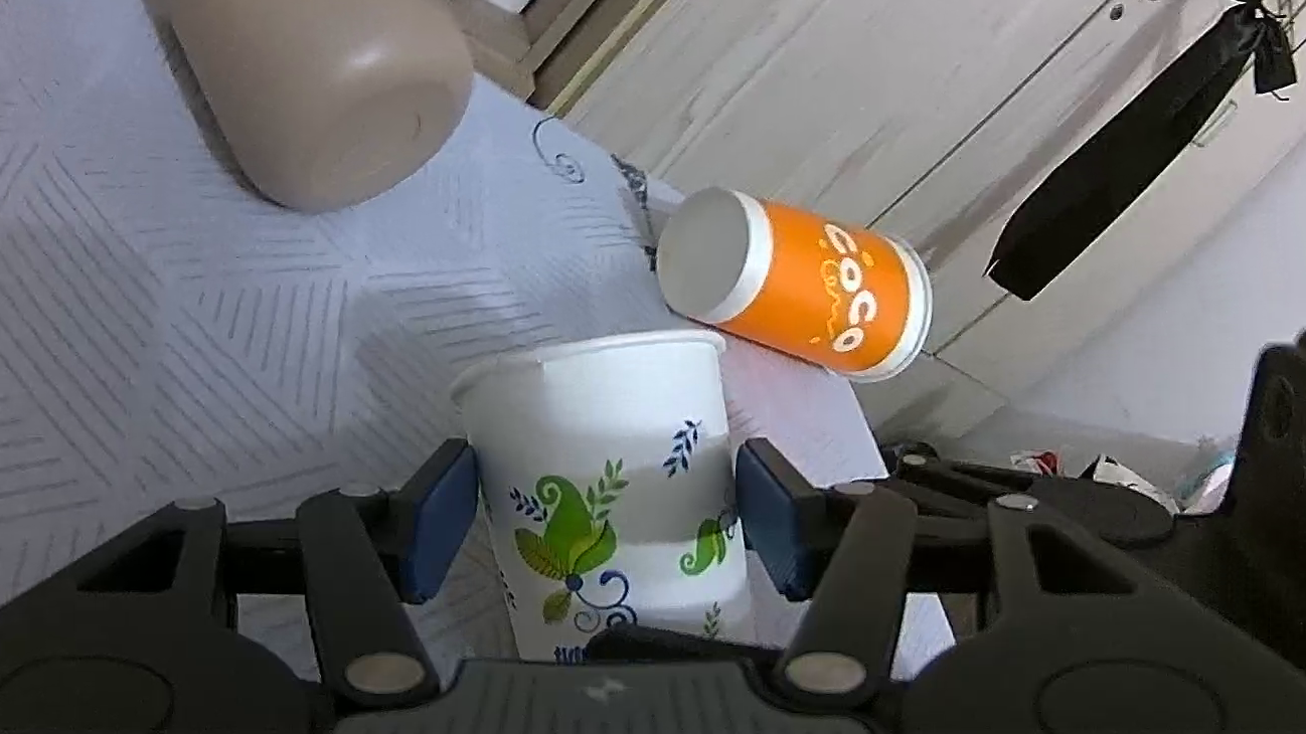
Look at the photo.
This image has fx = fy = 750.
Query: From where the camera stands, is the grey patterned tablecloth located at (x=37, y=262) or the orange cup located at (x=803, y=285) closer?
[A] the grey patterned tablecloth [B] the orange cup
Result: A
Query: The white floral paper cup located at (x=607, y=476) and the taupe tumbler located at (x=310, y=31): which one is nearer to the camera?
[A] the taupe tumbler [B] the white floral paper cup
Result: B
Query: how wide would u say the orange cup located at (x=803, y=285) is
[A] 1.4 inches [B] 4.9 inches [C] 2.6 inches
Result: C
